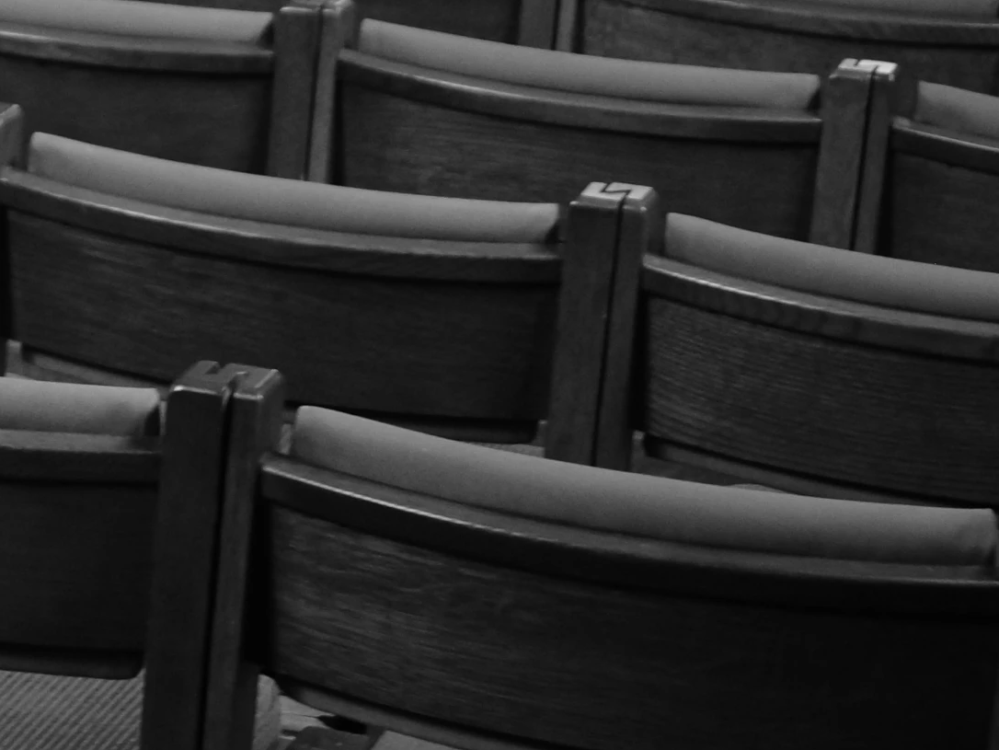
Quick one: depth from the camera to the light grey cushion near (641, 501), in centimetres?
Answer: 242.1 cm
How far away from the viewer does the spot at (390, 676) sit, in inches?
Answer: 98.6 in
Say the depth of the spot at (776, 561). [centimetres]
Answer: 240.1 cm
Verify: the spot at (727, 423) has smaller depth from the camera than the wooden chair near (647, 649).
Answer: no
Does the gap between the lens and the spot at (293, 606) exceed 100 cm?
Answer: yes
